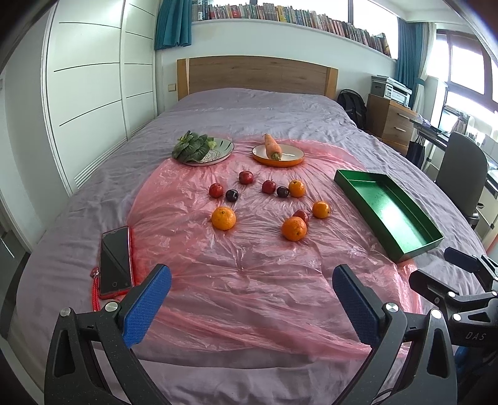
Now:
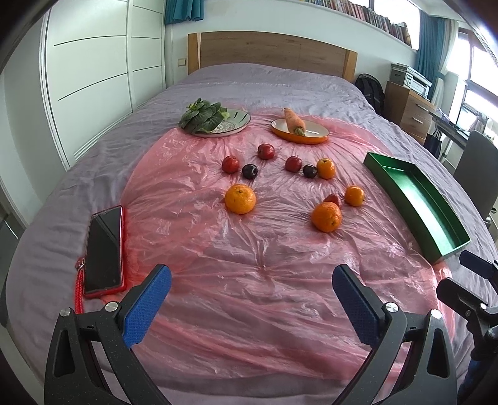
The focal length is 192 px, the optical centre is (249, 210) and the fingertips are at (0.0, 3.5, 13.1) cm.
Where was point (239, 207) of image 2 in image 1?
[222, 225]
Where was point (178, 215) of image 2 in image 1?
[176, 232]
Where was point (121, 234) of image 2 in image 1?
[129, 248]
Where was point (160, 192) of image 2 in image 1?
[160, 215]
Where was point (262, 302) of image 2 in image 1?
[240, 293]
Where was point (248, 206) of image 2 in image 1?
[229, 223]
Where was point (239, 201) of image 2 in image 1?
[222, 220]
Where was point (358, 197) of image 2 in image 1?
[323, 211]
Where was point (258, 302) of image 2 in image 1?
[237, 293]
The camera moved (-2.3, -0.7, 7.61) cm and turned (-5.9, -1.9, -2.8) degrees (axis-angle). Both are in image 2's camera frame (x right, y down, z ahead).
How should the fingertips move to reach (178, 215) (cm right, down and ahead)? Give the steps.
In image 1: (176, 232)
Lens distortion: small
Corrected for the turn = (176, 232) rotated by (5.9, 1.9, 2.8) degrees = (183, 209)
Shift in y = 209 - 215 = -6 px, too small to triangulate
Depth by eye: about 26.1 cm
Right of the camera: about -10.2 cm
Down from the camera: about 0.8 cm
Offset = (right, down, depth) - fingertips = (-10.2, 0.8, 26.1) - (0.0, 3.5, 13.1) = (-10.2, -2.7, 13.0) cm
Would the fingertips close on that exact spot? no
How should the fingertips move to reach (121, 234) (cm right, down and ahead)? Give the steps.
In image 1: (129, 248)
Lens distortion: large, but it mostly cancels out here
Corrected for the turn = (129, 248) rotated by (5.9, 1.9, 2.8) degrees = (138, 222)
Shift in x = 138 - 121 = 17 px
Pixels from centre = 138 - 249 = -111 px
Depth = (focal length * move right - pixels from centre * move ahead) / shift = (192 * (-2.3) - (-111) * 7.61) / 17 = (-441.6 - (-844.71)) / 17 = 403.11 / 17 = 23.7 cm
Right of the camera: about -19.2 cm
Down from the camera: about 3.6 cm
Offset = (right, down, depth) - fingertips = (-19.2, 3.6, 23.7) - (0.0, 3.5, 13.1) = (-19.2, 0.1, 10.6) cm
Would the fingertips close on that exact spot? no
